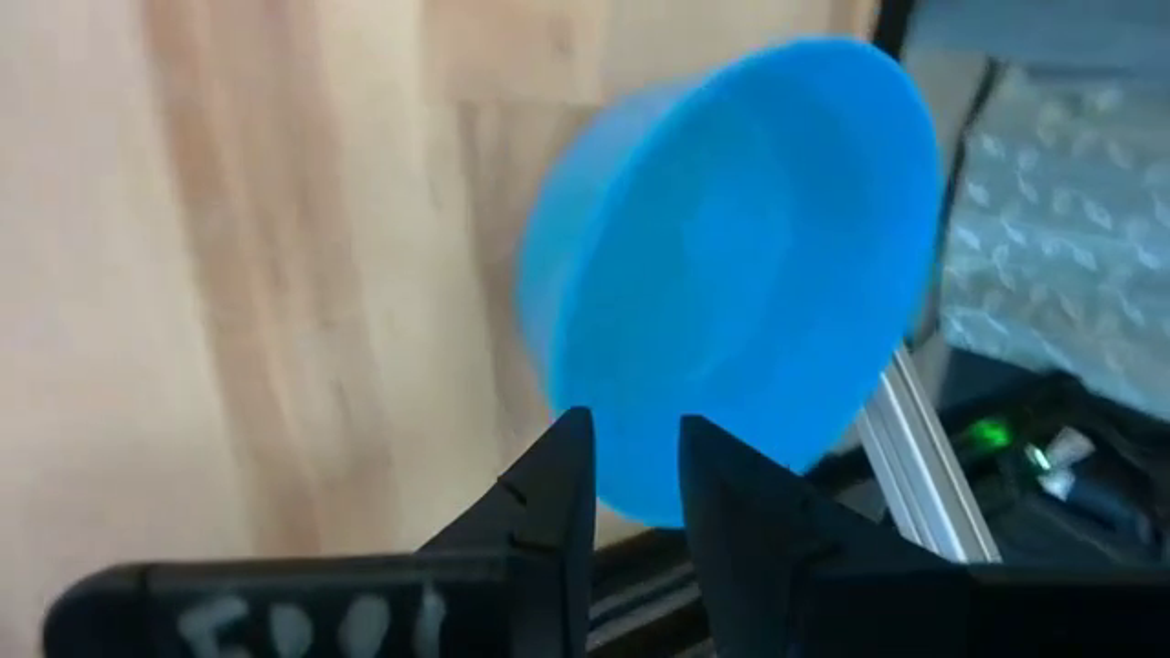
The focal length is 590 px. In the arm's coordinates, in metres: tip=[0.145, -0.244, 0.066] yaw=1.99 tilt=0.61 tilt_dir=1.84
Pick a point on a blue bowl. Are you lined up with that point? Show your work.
Blue bowl: pixel (728, 247)
Spot straight below the gripper: (498, 329)
Error right in the picture ≈ 0.076 m
Error up in the picture ≈ 0.011 m
Picture right, in the arm's axes = (cos(yaw), sin(yaw)) = (cos(1.99), sin(1.99)) = (-0.407, 0.913)
Picture up, in the arm's axes = (-sin(yaw), cos(yaw)) = (-0.913, -0.407)
Move = error right * picture right + error up * picture up = 0.076 * (-0.407, 0.913) + 0.011 * (-0.913, -0.407) = (-0.041, 0.065) m
Target = tip + move = (0.145, -0.244) + (-0.041, 0.065) = (0.104, -0.179) m
Length of the move = sqrt((-0.041)^2 + 0.065^2) = 0.077 m
Lined up (within 0.02 m)? 0.077 >= 0.02, so no
